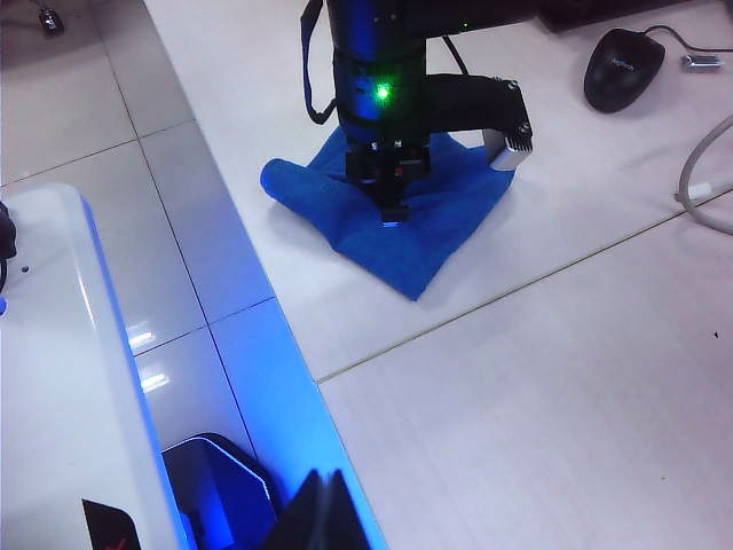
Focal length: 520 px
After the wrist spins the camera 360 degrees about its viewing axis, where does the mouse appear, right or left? Right.
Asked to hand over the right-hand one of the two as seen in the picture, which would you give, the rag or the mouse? The mouse.
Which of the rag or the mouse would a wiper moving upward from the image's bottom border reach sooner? The rag.
